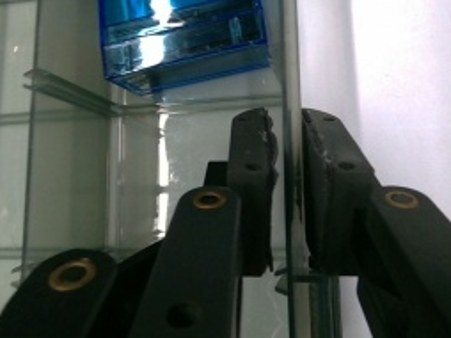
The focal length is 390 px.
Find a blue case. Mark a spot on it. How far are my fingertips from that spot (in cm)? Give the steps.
Where the fingertips would meet: pixel (292, 164), depth ≈ 11.2 cm
Blue case: pixel (178, 4), depth ≈ 11.3 cm
Ahead = object depth - fingertip depth = 11.3 - 11.2 = 0.1 cm
Right of the fingertips ≈ -3.3 cm
Down from the fingertips ≈ -4.7 cm
Straight-line distance = √(ahead² + right² + down²) = √(0.1² + (-3.3)² + (-4.7)²) = 5.7 cm
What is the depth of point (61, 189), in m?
0.11
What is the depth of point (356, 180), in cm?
7.5
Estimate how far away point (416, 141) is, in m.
0.12
